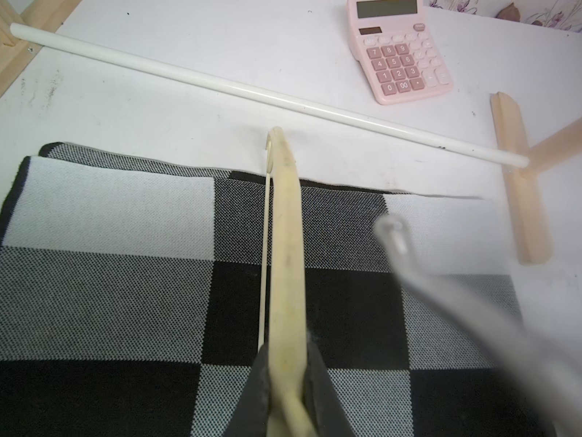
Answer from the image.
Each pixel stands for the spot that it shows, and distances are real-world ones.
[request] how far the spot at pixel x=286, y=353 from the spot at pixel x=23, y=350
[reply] ~21.8 cm.
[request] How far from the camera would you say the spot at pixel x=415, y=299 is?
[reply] ~22.6 cm.
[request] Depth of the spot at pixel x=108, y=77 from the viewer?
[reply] ~27.4 cm.
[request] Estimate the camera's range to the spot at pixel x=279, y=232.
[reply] ~9.8 cm.
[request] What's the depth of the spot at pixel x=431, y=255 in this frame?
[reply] ~24.3 cm.
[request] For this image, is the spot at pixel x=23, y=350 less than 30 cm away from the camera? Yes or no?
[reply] Yes.
